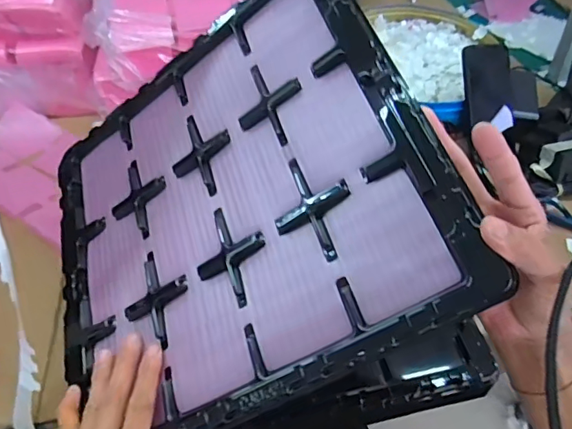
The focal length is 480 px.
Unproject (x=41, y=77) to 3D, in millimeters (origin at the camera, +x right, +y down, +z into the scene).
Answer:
(-366, -208, 739)

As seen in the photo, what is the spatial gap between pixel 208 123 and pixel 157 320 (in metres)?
0.18

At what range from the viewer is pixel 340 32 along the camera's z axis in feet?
1.26

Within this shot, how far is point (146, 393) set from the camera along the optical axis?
0.39 meters

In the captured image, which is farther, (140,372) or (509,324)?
(140,372)

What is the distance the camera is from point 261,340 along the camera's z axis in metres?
0.37

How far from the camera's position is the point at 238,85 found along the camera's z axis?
0.44 metres

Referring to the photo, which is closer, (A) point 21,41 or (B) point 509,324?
(B) point 509,324

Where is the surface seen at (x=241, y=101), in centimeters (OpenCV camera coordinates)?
(-4.0, -10.3, 43.6)

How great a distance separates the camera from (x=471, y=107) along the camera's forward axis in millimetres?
659

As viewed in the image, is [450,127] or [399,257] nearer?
[399,257]

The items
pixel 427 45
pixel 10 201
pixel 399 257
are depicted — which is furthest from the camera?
pixel 427 45

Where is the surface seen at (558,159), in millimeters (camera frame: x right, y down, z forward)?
(367, -74, 627)

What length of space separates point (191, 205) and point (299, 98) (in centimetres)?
13.8

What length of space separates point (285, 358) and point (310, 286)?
0.175 feet

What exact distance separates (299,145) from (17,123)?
0.57m

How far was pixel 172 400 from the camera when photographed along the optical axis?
1.289 feet

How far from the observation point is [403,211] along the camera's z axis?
338 mm

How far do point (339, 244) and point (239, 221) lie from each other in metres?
0.10

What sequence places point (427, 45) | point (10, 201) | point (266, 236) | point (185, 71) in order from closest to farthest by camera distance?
point (266, 236)
point (185, 71)
point (10, 201)
point (427, 45)

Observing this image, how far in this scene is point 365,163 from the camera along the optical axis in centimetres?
35.7

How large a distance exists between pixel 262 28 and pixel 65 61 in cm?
40.4

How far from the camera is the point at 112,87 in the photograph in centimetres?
66.3
